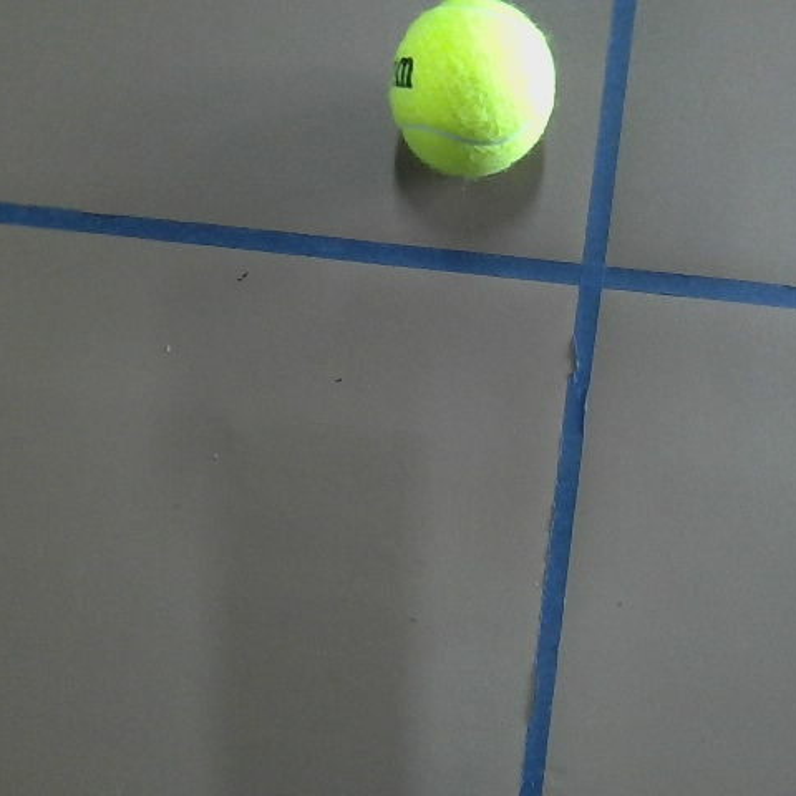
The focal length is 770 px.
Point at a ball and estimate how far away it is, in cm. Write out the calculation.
Position in the image: (473, 90)
Edge pixels: (390, 88), (554, 88)
Apparent span = 554 - 390 = 164 px
Actual span ≈ 6.5 cm
Distance = focal length * actual span / apparent span = 770 * 6.5 / 164 = 30.5 cm
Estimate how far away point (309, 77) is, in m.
0.353
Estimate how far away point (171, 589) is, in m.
0.359
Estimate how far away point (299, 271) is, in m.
0.354
